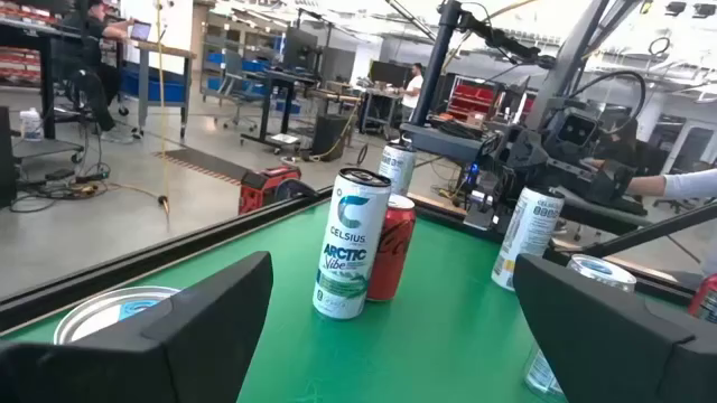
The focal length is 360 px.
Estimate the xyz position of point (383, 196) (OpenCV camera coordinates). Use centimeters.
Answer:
(2.1, -0.8, 34.5)

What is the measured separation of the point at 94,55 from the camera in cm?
284.1

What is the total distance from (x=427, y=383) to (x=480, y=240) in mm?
419

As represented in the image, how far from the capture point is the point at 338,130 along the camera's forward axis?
3590 millimetres

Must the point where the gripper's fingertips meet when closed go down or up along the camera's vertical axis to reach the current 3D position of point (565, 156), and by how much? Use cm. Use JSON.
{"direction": "up", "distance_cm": 9.2}

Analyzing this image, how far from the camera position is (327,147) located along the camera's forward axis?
361.3 centimetres

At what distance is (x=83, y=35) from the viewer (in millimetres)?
2723

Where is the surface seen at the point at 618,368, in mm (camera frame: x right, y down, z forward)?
(50, 32, 70)

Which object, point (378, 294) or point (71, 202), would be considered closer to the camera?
point (378, 294)

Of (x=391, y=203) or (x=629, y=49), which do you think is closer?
(x=391, y=203)

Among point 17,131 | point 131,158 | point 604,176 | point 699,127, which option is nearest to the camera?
point 604,176

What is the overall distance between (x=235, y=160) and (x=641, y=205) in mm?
2997

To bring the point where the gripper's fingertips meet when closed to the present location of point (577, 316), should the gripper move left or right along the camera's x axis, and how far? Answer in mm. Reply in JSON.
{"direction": "right", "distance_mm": 38}

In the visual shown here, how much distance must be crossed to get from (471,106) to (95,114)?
3.324 m

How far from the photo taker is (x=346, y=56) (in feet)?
14.669

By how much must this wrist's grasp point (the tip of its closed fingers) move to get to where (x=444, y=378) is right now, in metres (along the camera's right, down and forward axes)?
(0.065, 0.140, 0.220)

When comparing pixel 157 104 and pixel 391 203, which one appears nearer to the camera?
pixel 391 203

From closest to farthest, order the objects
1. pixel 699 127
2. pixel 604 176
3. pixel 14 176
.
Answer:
pixel 604 176, pixel 14 176, pixel 699 127

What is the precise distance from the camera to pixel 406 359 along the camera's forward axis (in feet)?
1.129

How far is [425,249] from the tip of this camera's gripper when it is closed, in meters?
0.507

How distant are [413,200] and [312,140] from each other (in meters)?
2.984

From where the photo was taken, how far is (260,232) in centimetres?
53.9

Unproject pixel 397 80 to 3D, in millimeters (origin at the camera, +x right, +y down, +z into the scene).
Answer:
(430, -1518, 4396)

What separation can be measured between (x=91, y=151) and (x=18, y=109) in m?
0.877

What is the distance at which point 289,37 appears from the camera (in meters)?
3.875

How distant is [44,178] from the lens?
2.111m

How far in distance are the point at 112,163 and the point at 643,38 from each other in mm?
4877
